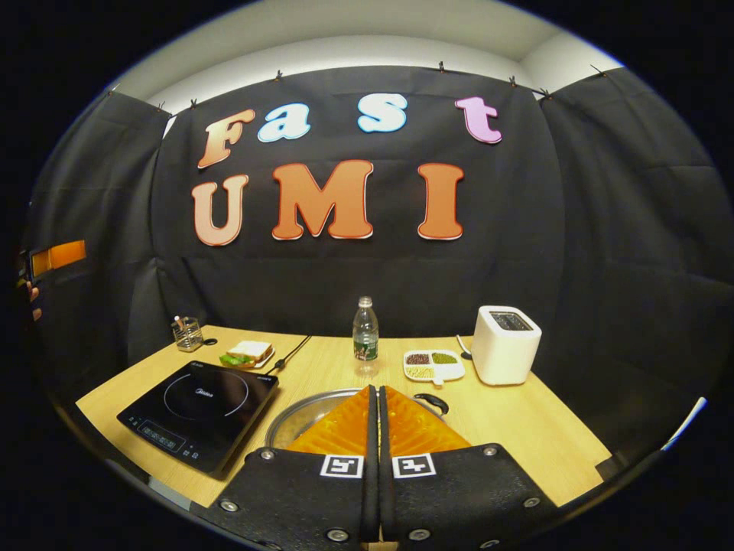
<question>how far away is the induction cooktop located at (200,409) from the camera in this shot
[inches]</question>
<answer>The camera is 12.4 inches from the induction cooktop located at (200,409).</answer>
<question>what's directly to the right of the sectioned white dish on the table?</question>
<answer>A white boxy appliance stands just to the right of the dish.</answer>
<question>Tell me which of the point at (440,340) and the point at (512,361) sits nearer to the lens.</question>
<answer>The point at (512,361) is nearer.</answer>
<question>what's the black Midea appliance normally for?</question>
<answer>Heating pots and pans for cooking.</answer>
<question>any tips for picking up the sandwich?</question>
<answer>Grip gently, keep it level, don't squash it.</answer>
